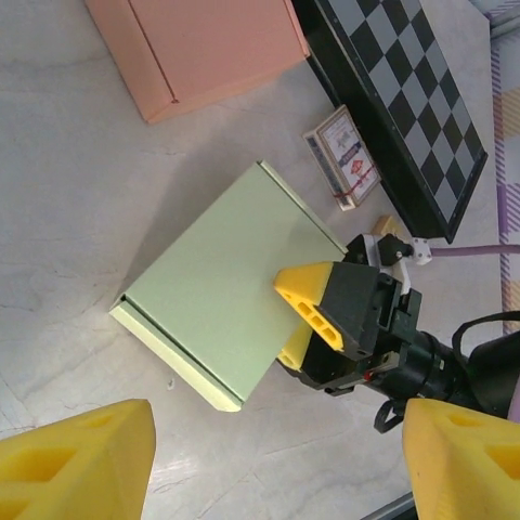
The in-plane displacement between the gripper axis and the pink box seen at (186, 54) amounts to 59mm left and 73mm up.
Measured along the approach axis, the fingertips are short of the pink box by 244mm.
